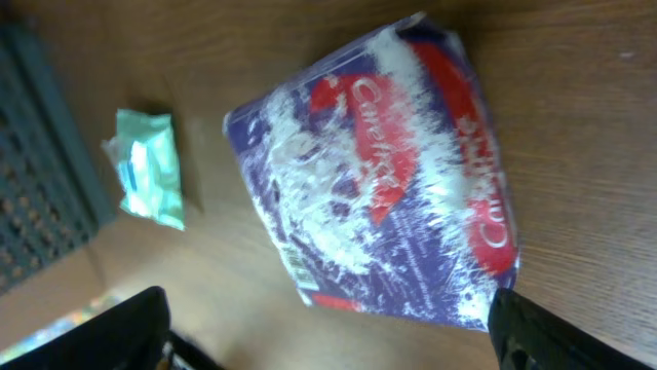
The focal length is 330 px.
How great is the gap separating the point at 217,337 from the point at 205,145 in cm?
33.4

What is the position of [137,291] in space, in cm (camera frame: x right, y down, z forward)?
(-39.9, 22.7, 69.9)

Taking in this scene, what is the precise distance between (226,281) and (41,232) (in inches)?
12.84

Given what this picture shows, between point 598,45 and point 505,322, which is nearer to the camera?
point 505,322

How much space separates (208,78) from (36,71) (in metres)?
0.386

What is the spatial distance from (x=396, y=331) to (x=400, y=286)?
11.9 centimetres

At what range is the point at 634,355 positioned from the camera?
0.153m

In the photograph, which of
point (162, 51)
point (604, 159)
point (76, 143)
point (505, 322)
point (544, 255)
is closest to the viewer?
point (505, 322)

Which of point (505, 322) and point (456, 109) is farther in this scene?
point (456, 109)

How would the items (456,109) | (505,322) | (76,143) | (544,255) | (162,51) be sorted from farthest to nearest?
(76,143)
(162,51)
(544,255)
(456,109)
(505,322)

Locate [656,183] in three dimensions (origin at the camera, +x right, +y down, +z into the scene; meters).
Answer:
(0.125, 0.000, 0.124)

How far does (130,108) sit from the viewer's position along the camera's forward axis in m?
0.374

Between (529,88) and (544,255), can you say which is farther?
(544,255)

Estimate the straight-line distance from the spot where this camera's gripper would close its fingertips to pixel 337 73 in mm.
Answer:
81

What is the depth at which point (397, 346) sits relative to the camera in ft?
0.832

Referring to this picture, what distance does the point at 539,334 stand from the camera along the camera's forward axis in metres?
0.073

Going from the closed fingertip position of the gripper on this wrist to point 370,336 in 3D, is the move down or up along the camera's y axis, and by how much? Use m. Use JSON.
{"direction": "down", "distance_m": 0.089}

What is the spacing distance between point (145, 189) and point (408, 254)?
0.292 m

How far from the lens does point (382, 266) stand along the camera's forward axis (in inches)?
5.88

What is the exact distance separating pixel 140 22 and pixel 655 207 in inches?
14.62

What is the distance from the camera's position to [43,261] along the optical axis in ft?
1.647

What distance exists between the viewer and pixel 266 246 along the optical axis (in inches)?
12.26

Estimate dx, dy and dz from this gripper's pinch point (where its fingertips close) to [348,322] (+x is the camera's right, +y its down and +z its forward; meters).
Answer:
(0.020, 0.081, 0.185)

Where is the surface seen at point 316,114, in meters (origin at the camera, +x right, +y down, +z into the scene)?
(-0.004, -0.028, 0.136)

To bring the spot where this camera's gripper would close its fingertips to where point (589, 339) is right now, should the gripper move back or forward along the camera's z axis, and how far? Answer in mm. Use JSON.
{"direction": "back", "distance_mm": 30}

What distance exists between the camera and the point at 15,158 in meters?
0.459

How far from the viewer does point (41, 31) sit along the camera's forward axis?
45.1cm
